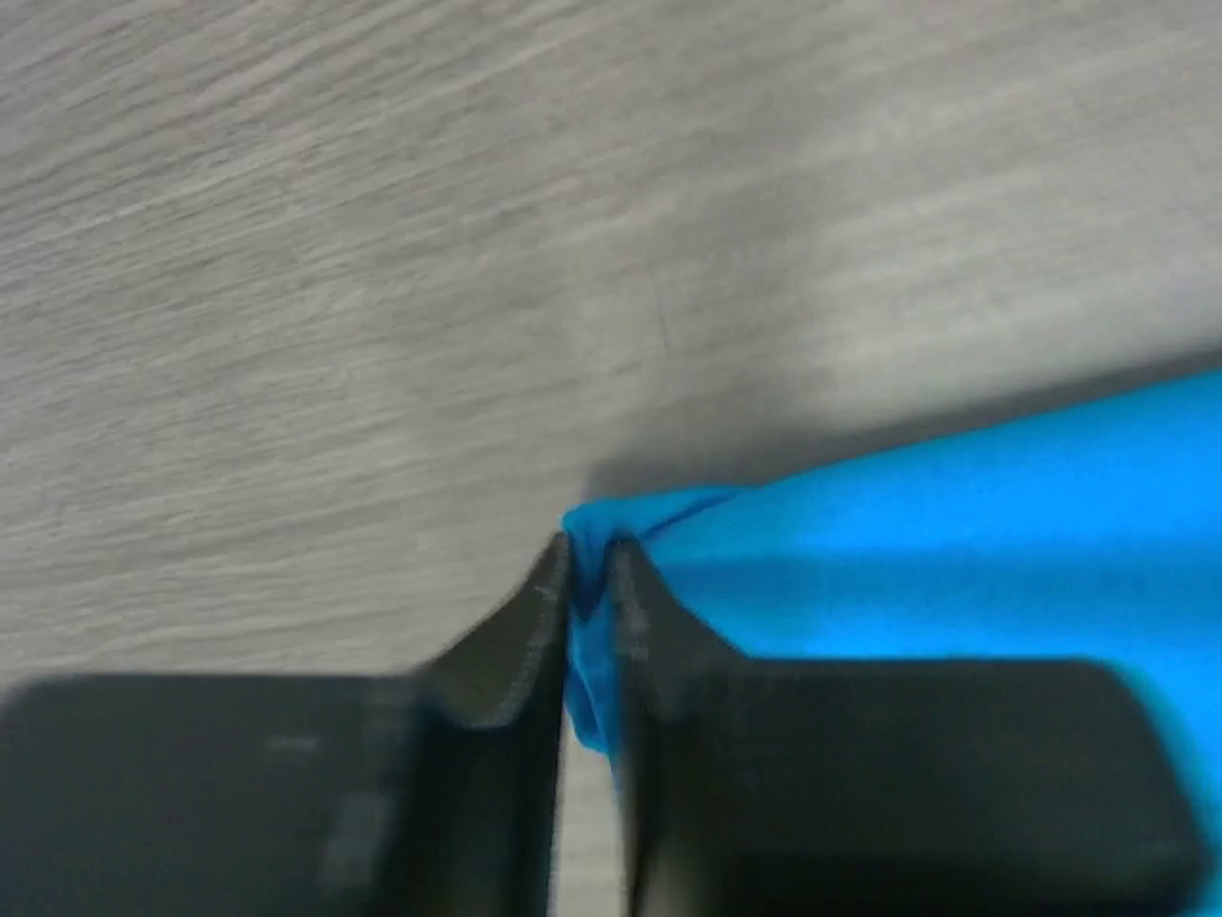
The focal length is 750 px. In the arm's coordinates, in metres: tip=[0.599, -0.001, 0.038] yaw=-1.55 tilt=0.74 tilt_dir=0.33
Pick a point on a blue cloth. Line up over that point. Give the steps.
Blue cloth: at (1058, 533)
Where the gripper would land: (596, 554)
Offset right in the image ≈ 0.085 m
Offset up in the image ≈ 0.007 m
Image right, in the arm's axes = (cos(yaw), sin(yaw)) = (cos(-1.55), sin(-1.55)) = (0.021, -1.000)
Image up, in the arm's axes = (-sin(yaw), cos(yaw)) = (1.000, 0.021)
Move = offset right × image right + offset up × image up = 0.085 × (0.021, -1.000) + 0.007 × (1.000, 0.021) = (0.009, -0.085) m
Goal = tip + move = (0.599, -0.001) + (0.009, -0.085) = (0.608, -0.086) m
Distance to move = √(0.009² + (-0.085)²) = 0.085 m
Lined up before the move (within 0.02 m)? 0.085 ≥ 0.02, so no
